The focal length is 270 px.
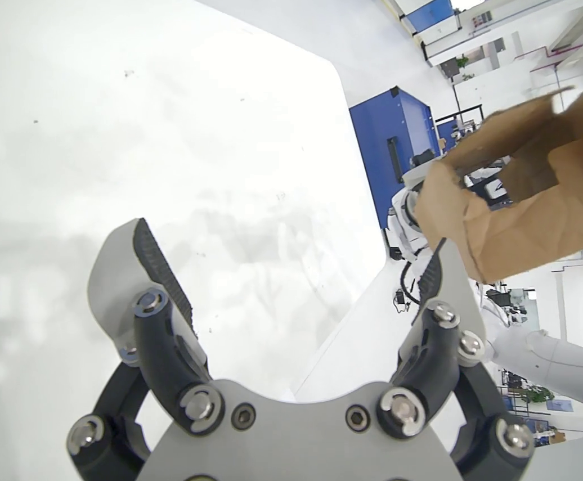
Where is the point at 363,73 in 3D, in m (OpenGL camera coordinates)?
(0.793, 1.850, -2.849)

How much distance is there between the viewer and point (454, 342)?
0.077 m

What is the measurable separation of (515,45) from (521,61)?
14.28 inches

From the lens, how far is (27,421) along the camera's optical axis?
0.639 feet

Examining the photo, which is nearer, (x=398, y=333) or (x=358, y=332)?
(x=358, y=332)

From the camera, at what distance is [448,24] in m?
4.800

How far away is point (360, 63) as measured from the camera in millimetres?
2863

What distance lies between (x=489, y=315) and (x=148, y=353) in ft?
1.923

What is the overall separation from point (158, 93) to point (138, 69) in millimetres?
31

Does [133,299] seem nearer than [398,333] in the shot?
Yes

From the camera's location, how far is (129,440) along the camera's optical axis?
7.1 centimetres

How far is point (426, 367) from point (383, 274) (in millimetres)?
2711

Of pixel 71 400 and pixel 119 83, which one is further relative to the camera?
pixel 119 83

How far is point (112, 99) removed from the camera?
0.273 m

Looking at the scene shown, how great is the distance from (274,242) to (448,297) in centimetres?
35.7

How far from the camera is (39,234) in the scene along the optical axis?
0.217 metres

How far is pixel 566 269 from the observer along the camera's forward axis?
4.843 metres

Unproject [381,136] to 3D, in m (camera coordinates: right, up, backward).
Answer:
(0.269, 0.309, -0.781)

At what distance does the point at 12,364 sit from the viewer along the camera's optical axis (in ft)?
0.636

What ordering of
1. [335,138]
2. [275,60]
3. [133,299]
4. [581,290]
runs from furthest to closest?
[581,290]
[335,138]
[275,60]
[133,299]

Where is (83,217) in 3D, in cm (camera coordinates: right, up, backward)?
(-19.0, 2.1, -24.3)

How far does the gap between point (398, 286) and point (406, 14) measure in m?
4.939

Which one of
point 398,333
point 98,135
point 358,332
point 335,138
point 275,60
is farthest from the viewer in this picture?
point 398,333
